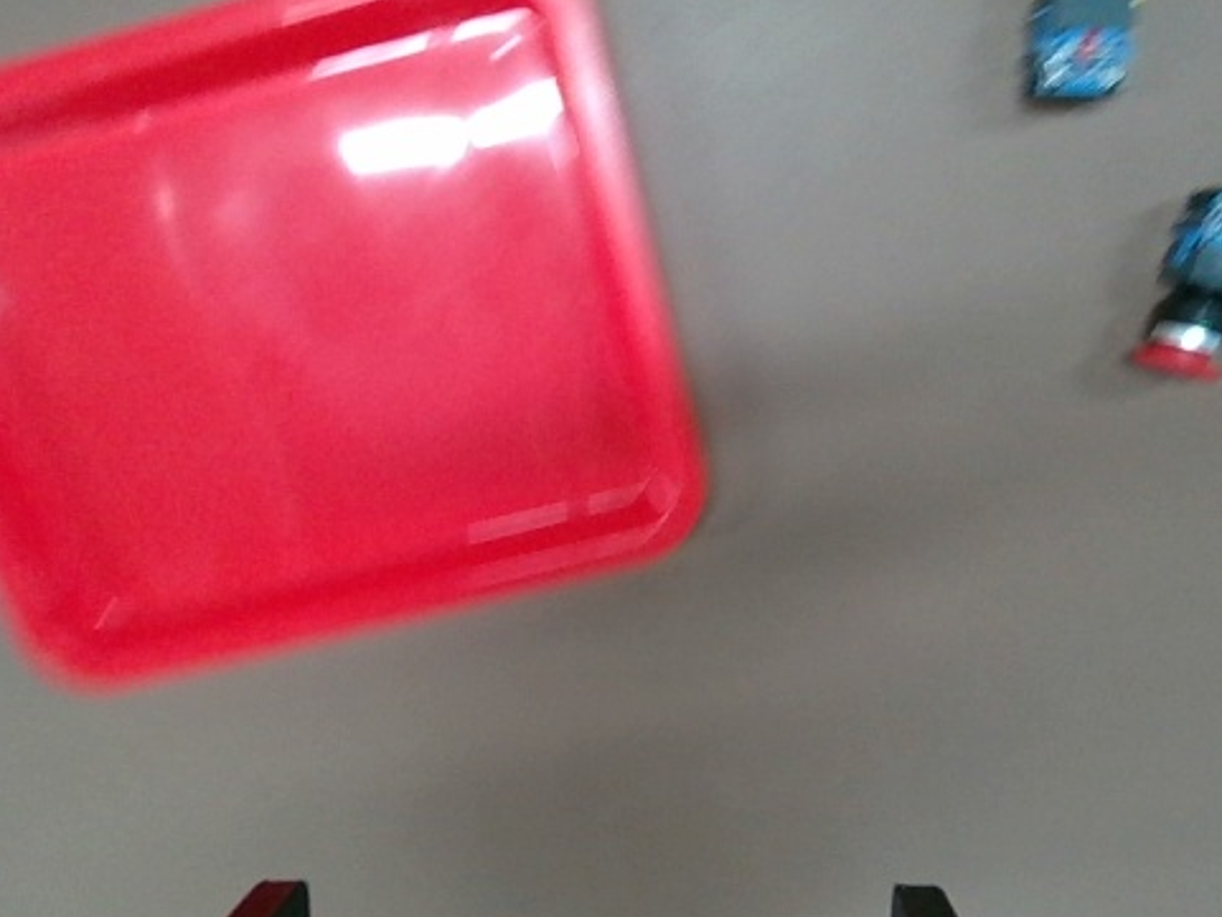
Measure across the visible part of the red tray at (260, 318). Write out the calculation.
Actual size ≈ 26.3 cm
Edge pixels: (184, 16), (337, 627)
Size in the image = √((337 − 184)² + (627 − 16)²) = 630 px
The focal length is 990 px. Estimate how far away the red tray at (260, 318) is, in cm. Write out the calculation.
Depth = focal length × actual size ÷ size in the image = 990 × 26.3 ÷ 630 = 41.3 cm
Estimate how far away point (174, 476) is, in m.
0.467
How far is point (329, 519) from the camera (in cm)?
47.4
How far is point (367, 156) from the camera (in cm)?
42.4
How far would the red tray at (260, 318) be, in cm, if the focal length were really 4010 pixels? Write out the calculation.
Depth = focal length × actual size ÷ size in the image = 4010 × 26.3 ÷ 630 = 167.4 cm
